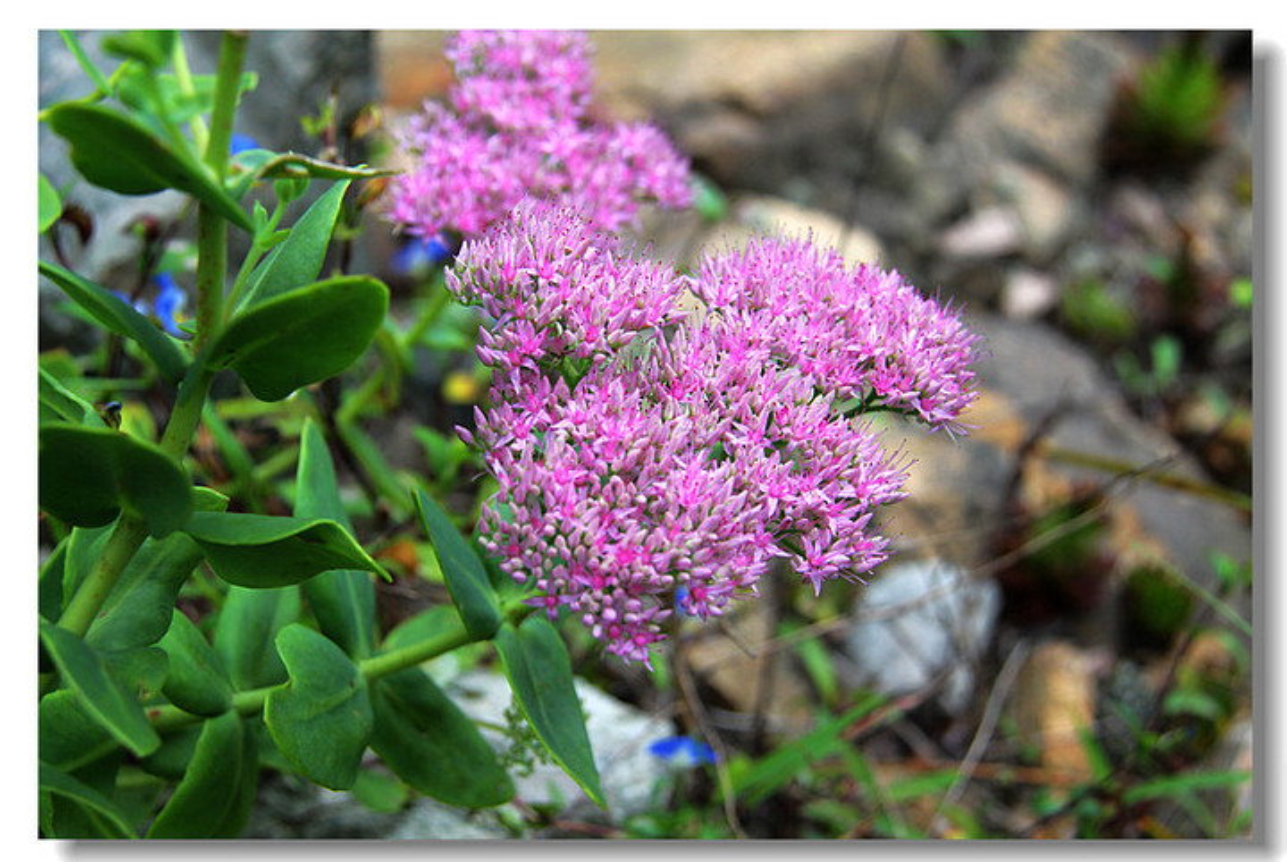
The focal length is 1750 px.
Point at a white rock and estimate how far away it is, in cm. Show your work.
Position in the image: (923, 630)
Opposite edges: (851, 680), (996, 585)
Size in pixels = sqrt((996 - 851)^2 + (680 - 585)^2) = 173 px
Physical size ≈ 6.0 cm
Distance from the camera = focal length * physical size / size in pixels = 1750 * 6.0 / 173 = 60.7 cm
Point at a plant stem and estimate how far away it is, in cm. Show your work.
Position in the image: (208, 217)
Opposite edges: (204, 346), (229, 31)
Size in pixels = sqrt((229 - 204)^2 + (346 - 31)^2) = 316 px
Physical size ≈ 5.5 cm
Distance from the camera = focal length * physical size / size in pixels = 1750 * 5.5 / 316 = 30.5 cm
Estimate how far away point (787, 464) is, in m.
0.312
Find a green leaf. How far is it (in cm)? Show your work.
Position in the image: (335, 585)
Opposite edges: (304, 421), (356, 657)
Size in pixels = sqrt((356 - 304)^2 + (657 - 421)^2) = 242 px
Physical size ≈ 4.9 cm
Distance from the camera = focal length * physical size / size in pixels = 1750 * 4.9 / 242 = 35.4 cm
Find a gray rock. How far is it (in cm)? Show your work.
Position in the image: (260, 117)
Opposite edges: (42, 238), (370, 42)
Size in pixels = sqrt((370 - 42)^2 + (238 - 42)^2) = 382 px
Physical size ≈ 10.5 cm
Distance from the camera = focal length * physical size / size in pixels = 1750 * 10.5 / 382 = 48.1 cm
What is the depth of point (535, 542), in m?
0.305
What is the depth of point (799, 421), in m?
0.315
